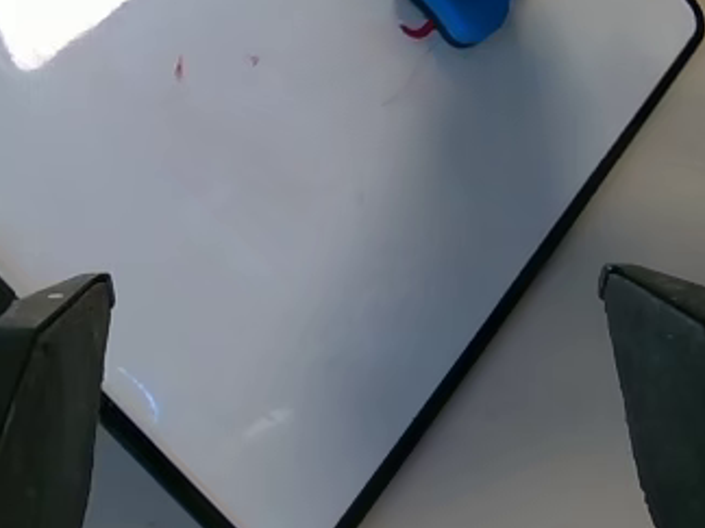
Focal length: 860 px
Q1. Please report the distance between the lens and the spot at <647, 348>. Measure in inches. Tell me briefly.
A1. Measured from the camera, the spot at <647, 348> is 4.2in away.

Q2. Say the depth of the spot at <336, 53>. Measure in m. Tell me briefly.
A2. The spot at <336, 53> lies at roughly 0.259m from the camera.

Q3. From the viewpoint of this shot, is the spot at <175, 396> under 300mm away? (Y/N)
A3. Y

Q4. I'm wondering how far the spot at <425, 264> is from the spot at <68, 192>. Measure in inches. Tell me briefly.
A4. The straight-line distance between the spot at <68, 192> and the spot at <425, 264> is 4.1in.

